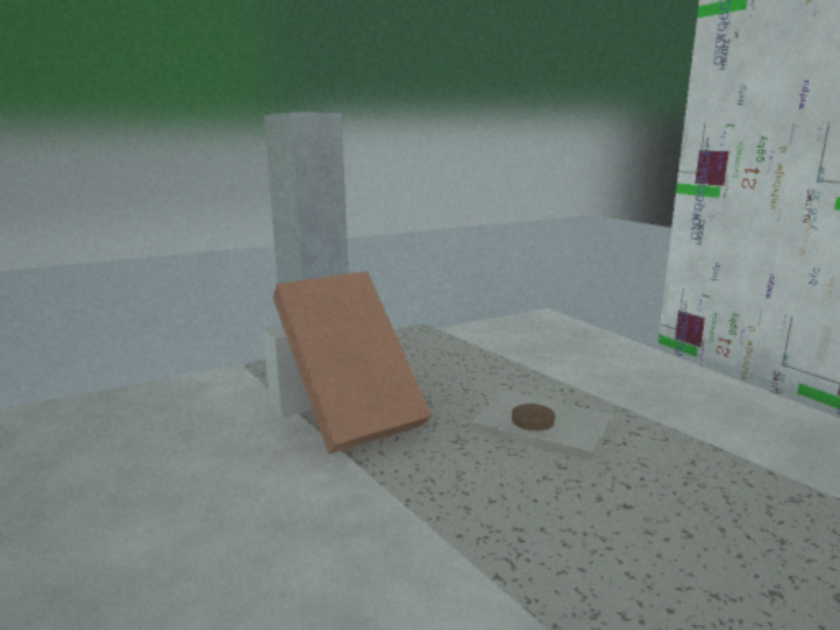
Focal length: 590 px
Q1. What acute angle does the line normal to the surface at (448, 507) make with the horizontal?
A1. 90 deg

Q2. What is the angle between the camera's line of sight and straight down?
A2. 73 deg

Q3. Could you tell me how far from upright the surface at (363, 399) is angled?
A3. 47 deg

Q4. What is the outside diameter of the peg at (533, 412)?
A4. 4 centimetres

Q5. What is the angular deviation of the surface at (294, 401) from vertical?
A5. 0 deg

